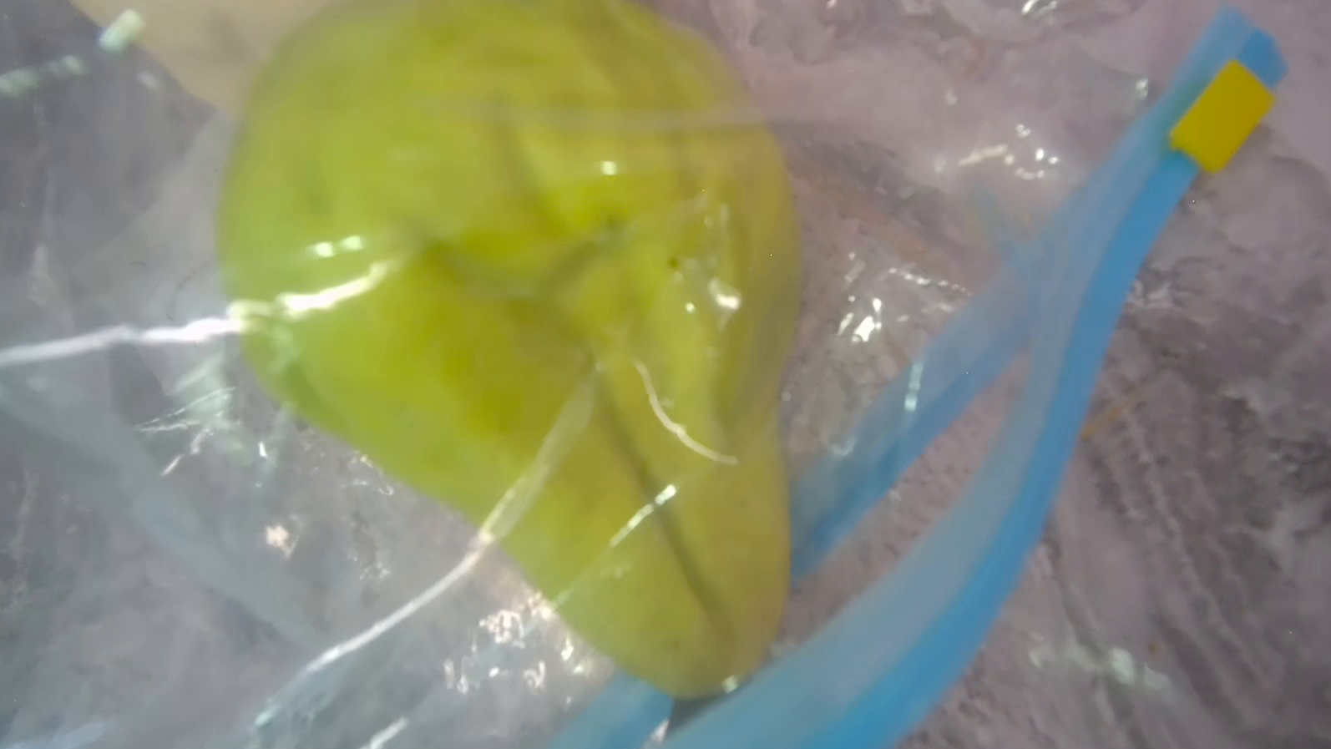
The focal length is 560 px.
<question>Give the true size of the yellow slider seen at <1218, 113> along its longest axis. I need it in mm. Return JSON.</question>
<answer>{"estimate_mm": 15}</answer>
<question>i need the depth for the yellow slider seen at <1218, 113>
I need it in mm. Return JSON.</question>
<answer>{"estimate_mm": 89}</answer>
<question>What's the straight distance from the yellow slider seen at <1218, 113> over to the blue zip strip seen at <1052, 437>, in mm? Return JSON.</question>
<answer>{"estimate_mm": 53}</answer>
